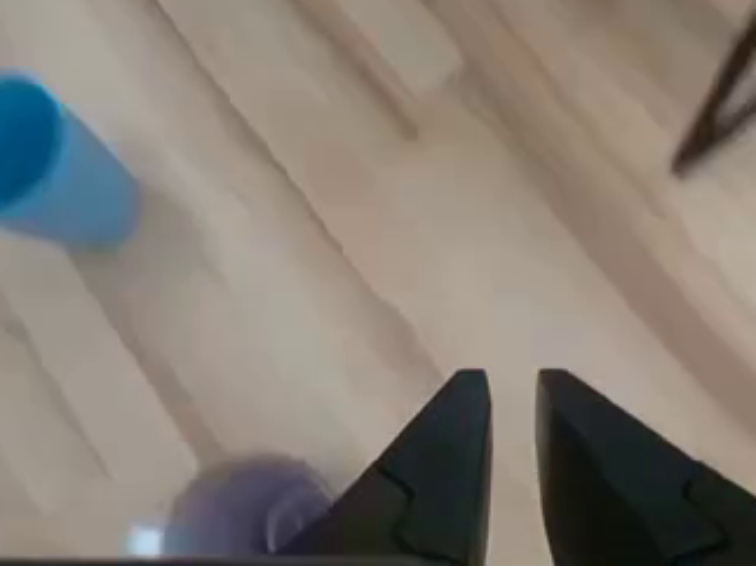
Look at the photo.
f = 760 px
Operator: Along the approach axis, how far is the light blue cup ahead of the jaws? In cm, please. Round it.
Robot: 30cm
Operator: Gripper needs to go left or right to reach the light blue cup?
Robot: Left
